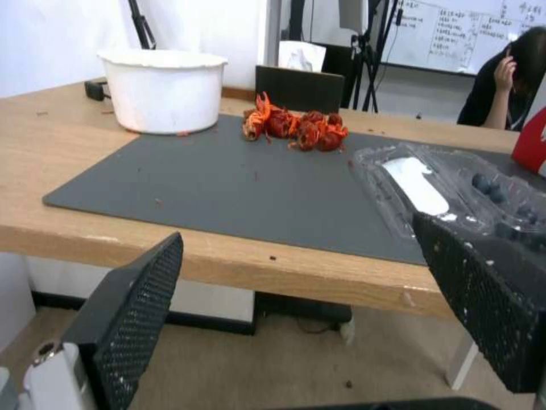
From the camera's point of view, how much farther is the lid at (x=416, y=183) than pixel (x=396, y=283), in mm? Answer in a sentence. The offset in depth of the lid at (x=416, y=183) relative to pixel (x=396, y=283) is 105 millimetres.
What's the camera's distance to pixel (x=533, y=277), in mm? Answer in a sentence. Pixel (x=533, y=277) lies at roughly 72 millimetres from the camera.
please estimate depth for pixel (x=87, y=36)
Give it in mm. Answer in a sentence. The depth of pixel (x=87, y=36) is 800 millimetres.
Give the depth of pixel (x=177, y=353) relative to the camera. Give it in mm. Answer in a sentence. Along the camera's viewing axis, pixel (x=177, y=353) is 1111 millimetres out.
How far from the camera would you say pixel (x=463, y=76) is, in mm? Answer in a sentence. Seen from the camera, pixel (x=463, y=76) lies at a depth of 2445 millimetres.
